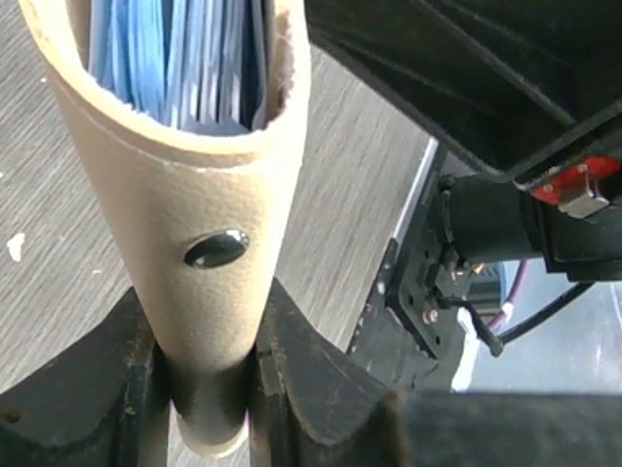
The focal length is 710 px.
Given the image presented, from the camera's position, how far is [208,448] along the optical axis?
0.128 metres

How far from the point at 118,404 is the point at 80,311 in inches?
8.13

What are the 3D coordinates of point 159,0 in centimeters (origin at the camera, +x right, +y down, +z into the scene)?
(-1.6, -2.4, 7.0)

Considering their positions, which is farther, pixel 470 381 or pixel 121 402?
pixel 470 381

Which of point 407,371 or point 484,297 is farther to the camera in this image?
point 484,297

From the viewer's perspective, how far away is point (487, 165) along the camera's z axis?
0.167 m

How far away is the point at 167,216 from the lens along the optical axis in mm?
67

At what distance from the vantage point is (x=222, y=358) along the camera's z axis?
0.096 meters

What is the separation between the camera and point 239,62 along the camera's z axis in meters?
0.071

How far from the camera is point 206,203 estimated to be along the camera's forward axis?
0.066 metres

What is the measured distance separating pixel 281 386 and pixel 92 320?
20.6 cm

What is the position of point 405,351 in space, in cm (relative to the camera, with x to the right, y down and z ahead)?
(5.8, 7.4, 46.2)

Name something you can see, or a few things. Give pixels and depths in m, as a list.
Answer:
- card holder (178, 152): 0.060 m

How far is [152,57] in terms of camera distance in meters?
0.068

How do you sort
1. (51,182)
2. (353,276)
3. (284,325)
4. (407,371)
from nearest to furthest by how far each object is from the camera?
1. (284,325)
2. (51,182)
3. (353,276)
4. (407,371)

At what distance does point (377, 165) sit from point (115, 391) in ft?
1.303

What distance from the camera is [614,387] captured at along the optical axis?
79.1 centimetres
